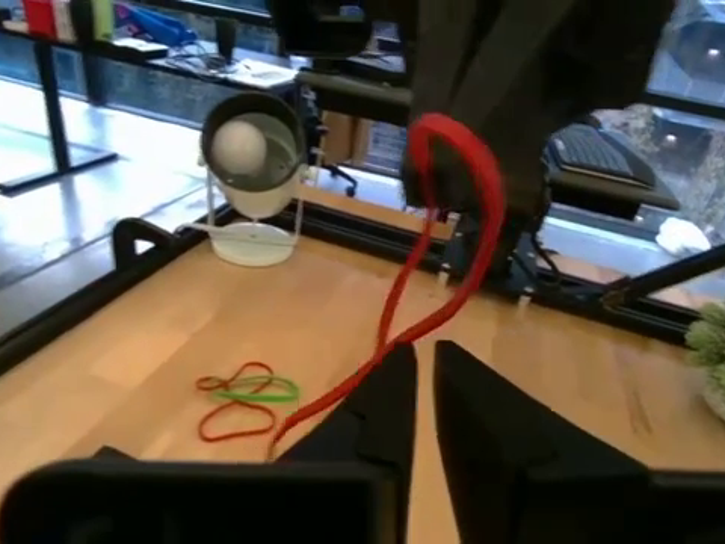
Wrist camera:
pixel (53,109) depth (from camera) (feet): 9
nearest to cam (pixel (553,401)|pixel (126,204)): pixel (553,401)
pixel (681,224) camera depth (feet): 11
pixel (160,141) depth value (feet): 12
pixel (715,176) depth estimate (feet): 10
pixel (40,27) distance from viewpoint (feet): 7
